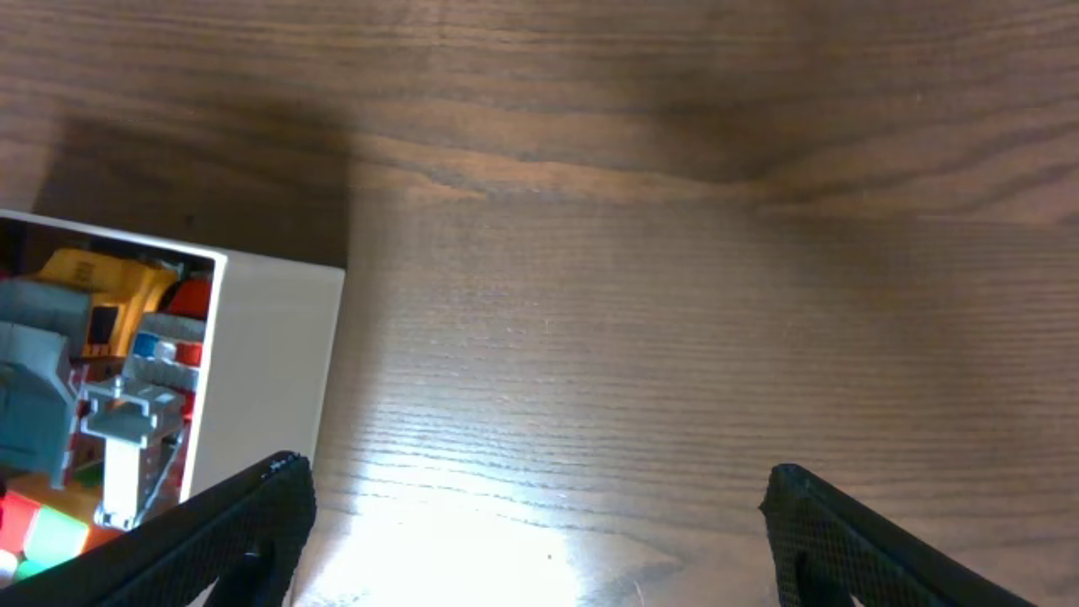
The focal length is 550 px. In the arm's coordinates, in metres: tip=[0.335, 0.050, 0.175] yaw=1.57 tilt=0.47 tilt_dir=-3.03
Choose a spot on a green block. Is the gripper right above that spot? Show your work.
Green block: pixel (58, 531)
Spot straight below the gripper: (556, 384)
Gap right in the image ≈ -0.219 m
Gap up in the image ≈ -0.063 m
Image right, in the arm's axes = (cos(yaw), sin(yaw)) = (cos(1.57), sin(1.57)) = (0.001, 1.000)
Image up, in the arm's axes = (-sin(yaw), cos(yaw)) = (-1.000, 0.001)
Move = gap right × image right + gap up × image up = -0.219 × (0.001, 1.000) + (-0.063) × (-1.000, 0.001) = (0.063, -0.219) m
Target = tip + move = (0.335, 0.050) + (0.063, -0.219) = (0.398, -0.169) m
Distance to move = √(0.063² + (-0.219)²) = 0.228 m
Lined up (within 0.02 m)? 0.228 ≥ 0.02, so no
